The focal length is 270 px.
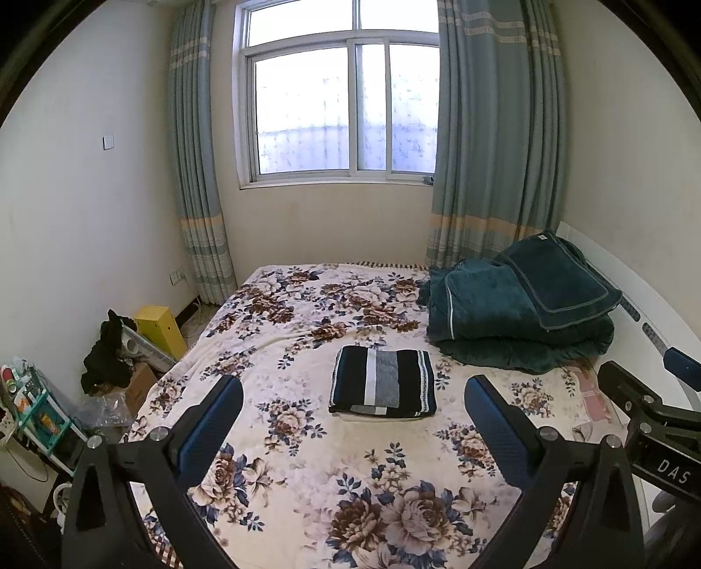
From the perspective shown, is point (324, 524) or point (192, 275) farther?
point (192, 275)

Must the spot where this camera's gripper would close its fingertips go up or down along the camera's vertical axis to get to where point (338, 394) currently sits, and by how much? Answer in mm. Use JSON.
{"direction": "down", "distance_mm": 238}

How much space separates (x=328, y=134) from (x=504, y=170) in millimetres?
1194

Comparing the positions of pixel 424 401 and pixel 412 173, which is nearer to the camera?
pixel 424 401

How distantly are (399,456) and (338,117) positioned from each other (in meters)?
1.927

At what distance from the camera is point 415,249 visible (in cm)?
176.9

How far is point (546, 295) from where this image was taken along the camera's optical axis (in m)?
0.823

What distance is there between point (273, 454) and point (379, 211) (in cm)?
149.5

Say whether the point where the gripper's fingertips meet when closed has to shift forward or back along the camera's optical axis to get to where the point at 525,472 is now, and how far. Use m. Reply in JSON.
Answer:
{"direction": "back", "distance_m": 0.068}

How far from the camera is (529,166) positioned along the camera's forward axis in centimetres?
122.8

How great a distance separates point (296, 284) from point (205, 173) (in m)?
1.136

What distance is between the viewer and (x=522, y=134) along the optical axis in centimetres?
114.3

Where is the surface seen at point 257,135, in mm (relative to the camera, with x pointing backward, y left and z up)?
(-1674, 711, 1214)

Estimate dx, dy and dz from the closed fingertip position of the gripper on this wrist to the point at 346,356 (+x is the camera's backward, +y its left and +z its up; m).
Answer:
(-0.695, 0.017, -0.150)

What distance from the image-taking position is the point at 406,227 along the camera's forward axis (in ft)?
5.579

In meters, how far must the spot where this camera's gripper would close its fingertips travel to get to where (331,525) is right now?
0.632

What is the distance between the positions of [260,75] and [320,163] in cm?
89.0

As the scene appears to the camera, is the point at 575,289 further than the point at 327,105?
No

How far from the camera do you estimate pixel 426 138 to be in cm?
151.5

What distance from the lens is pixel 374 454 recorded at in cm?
66.4

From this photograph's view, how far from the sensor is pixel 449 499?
1.725 feet

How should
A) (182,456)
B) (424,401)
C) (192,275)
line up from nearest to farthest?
1. (182,456)
2. (424,401)
3. (192,275)

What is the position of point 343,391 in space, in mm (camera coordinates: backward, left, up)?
(-720, 25, -263)

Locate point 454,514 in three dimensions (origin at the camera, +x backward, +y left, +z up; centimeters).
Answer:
(-48.4, -26.4, -56.2)

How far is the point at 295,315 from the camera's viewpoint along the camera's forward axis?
1.222m

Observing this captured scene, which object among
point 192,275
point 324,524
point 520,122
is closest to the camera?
point 324,524

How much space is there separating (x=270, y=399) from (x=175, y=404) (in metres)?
0.385
